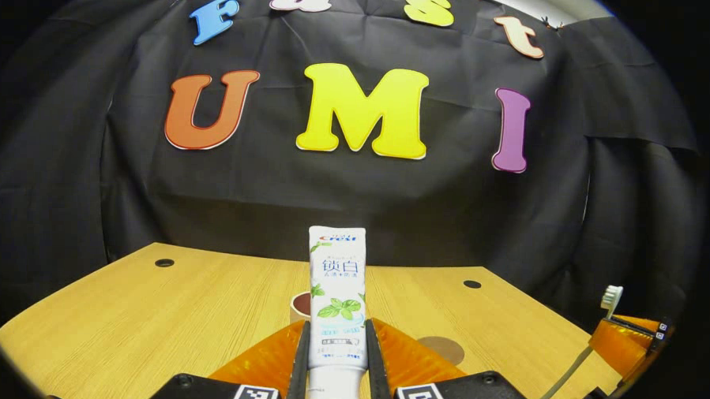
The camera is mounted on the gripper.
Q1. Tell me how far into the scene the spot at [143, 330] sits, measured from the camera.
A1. About 231 mm.

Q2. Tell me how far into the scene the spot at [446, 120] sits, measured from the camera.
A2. About 639 mm.

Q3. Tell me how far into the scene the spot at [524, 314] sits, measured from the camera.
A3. About 415 mm.

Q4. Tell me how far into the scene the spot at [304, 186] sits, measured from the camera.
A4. About 632 mm.

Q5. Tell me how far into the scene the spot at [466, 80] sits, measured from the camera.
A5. About 633 mm.

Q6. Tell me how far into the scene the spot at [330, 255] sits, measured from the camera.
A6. About 138 mm.

